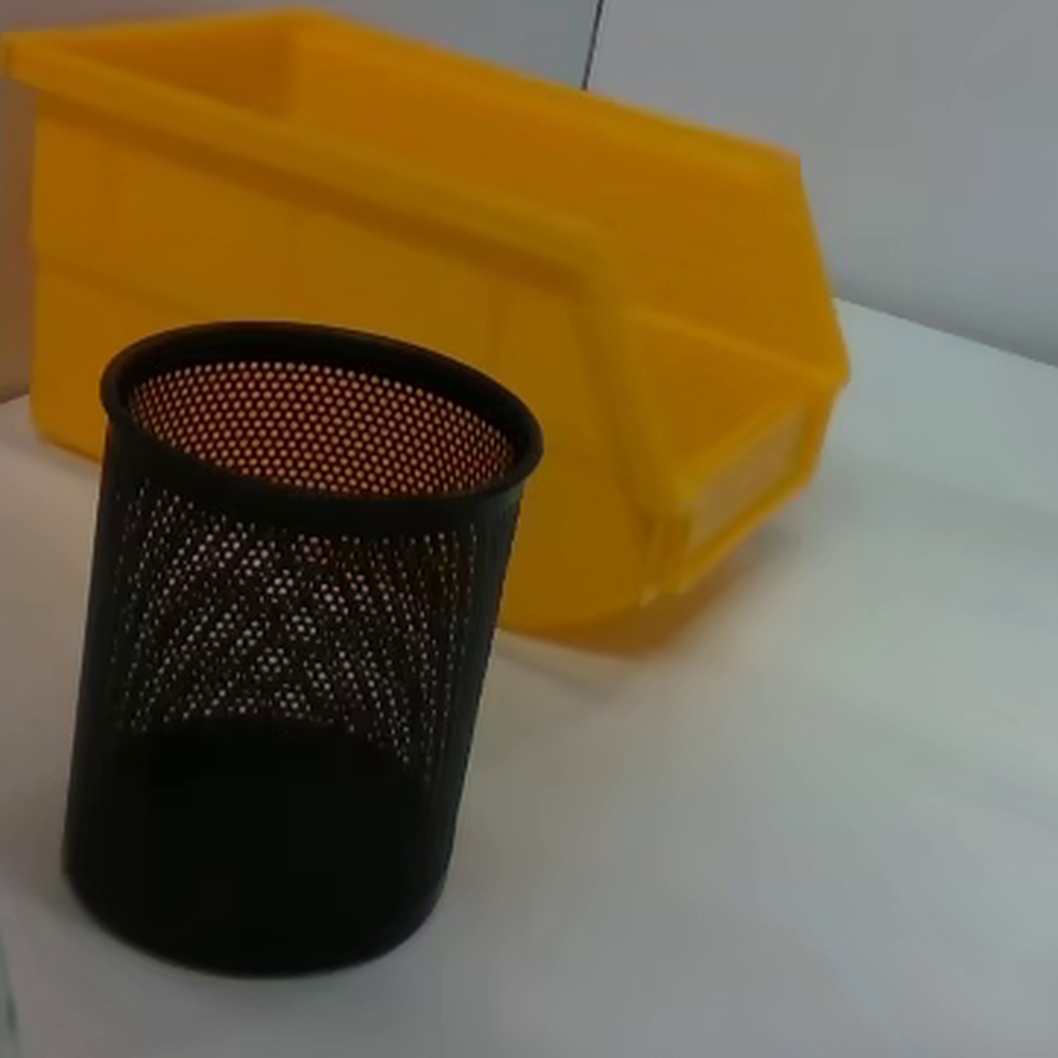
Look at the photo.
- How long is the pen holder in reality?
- 12.9 centimeters
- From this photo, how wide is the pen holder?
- 7.4 centimeters
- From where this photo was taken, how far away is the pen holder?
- 31.4 centimeters
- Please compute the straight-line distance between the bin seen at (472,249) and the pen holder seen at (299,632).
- 14.6 centimeters
